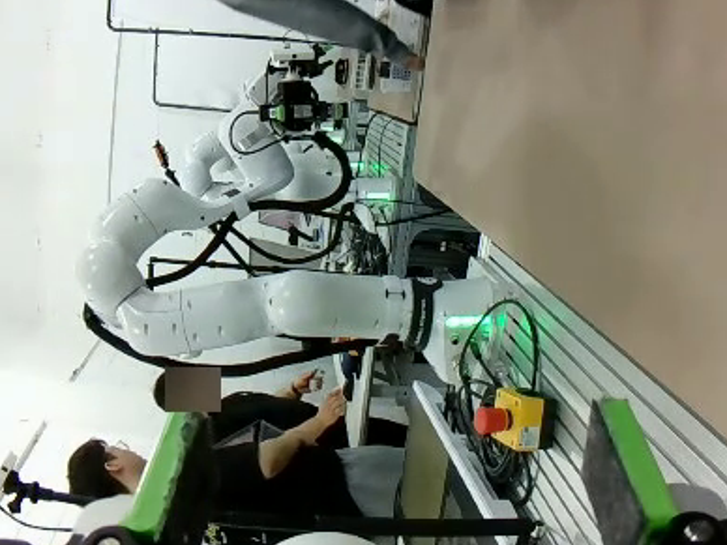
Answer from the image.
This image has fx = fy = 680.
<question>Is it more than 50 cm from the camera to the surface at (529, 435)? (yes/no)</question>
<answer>yes</answer>
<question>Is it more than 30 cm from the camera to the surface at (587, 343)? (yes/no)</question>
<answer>yes</answer>
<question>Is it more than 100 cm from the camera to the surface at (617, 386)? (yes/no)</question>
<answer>no</answer>
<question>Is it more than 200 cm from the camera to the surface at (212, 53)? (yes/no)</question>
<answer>yes</answer>
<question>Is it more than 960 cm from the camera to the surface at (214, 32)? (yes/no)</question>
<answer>no</answer>
